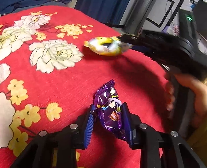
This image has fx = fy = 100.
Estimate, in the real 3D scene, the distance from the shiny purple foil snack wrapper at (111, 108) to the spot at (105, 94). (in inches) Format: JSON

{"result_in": 0.9}

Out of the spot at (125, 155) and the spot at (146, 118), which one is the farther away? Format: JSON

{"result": "spot at (146, 118)"}

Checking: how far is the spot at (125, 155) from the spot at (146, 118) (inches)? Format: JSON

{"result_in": 2.8}

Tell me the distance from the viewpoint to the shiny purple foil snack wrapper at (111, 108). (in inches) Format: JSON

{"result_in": 4.2}

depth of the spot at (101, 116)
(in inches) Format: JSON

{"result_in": 4.0}

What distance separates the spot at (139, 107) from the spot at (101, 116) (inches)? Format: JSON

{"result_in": 3.3}

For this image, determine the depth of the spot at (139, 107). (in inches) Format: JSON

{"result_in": 6.2}

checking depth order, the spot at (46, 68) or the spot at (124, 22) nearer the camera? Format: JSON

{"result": "spot at (46, 68)"}

